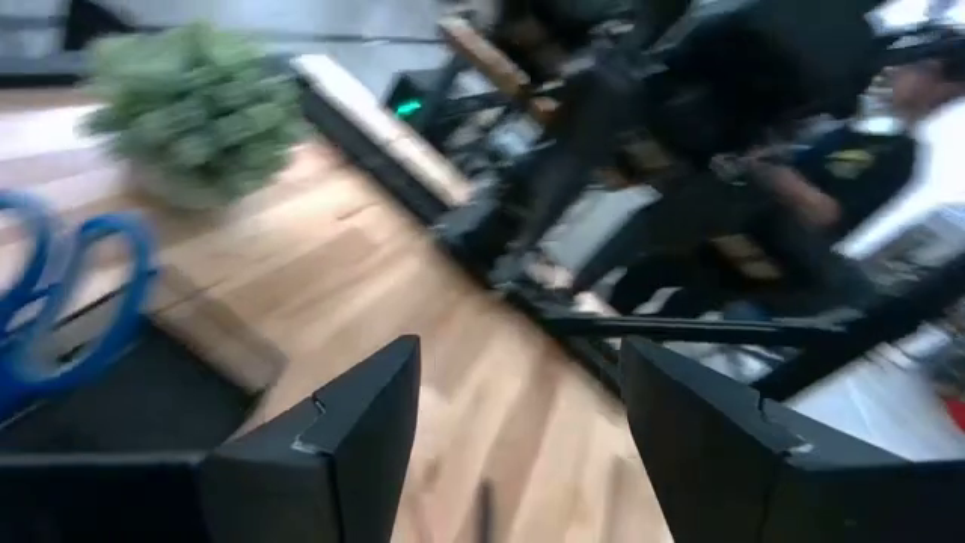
Question: How big is the gap between the gripper tips and the plant? (Unit: centimeters)
Answer: 33.2

